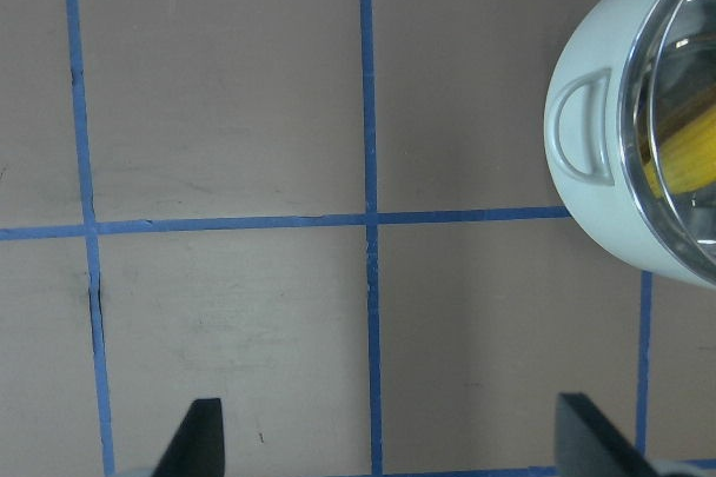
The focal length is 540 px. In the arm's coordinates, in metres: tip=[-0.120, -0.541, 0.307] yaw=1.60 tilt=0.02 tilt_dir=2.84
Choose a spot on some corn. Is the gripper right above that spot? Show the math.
Corn: at (688, 151)
Spot straight below the gripper: (355, 247)
Offset right in the image ~ 0.233 m
Offset up in the image ~ 0.079 m
Image right, in the arm's axes = (cos(yaw), sin(yaw)) = (cos(1.60), sin(1.60)) = (-0.029, 1.000)
Image up, in the arm's axes = (-sin(yaw), cos(yaw)) = (-1.000, -0.029)
Move = offset right * image right + offset up * image up = 0.233 * (-0.029, 1.000) + 0.079 * (-1.000, -0.029) = (-0.086, 0.231) m
Goal = tip + move = (-0.120, -0.541) + (-0.086, 0.231) = (-0.206, -0.310) m
Distance to move = sqrt((-0.086)**2 + 0.231**2) = 0.246 m
Lined up (within 0.02 m)? 0.246 >= 0.02, so no
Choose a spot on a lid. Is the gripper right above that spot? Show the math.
Lid: at (667, 137)
Spot straight below the gripper: (355, 247)
Offset right in the image ~ 0.230 m
Offset up in the image ~ 0.090 m
Image right, in the arm's axes = (cos(yaw), sin(yaw)) = (cos(1.60), sin(1.60)) = (-0.029, 1.000)
Image up, in the arm's axes = (-sin(yaw), cos(yaw)) = (-1.000, -0.029)
Move = offset right * image right + offset up * image up = 0.230 * (-0.029, 1.000) + 0.090 * (-1.000, -0.029) = (-0.097, 0.227) m
Goal = tip + move = (-0.120, -0.541) + (-0.097, 0.227) = (-0.217, -0.314) m
Distance to move = sqrt((-0.097)**2 + 0.227**2) = 0.247 m
Lined up (within 0.02 m)? 0.247 >= 0.02, so no
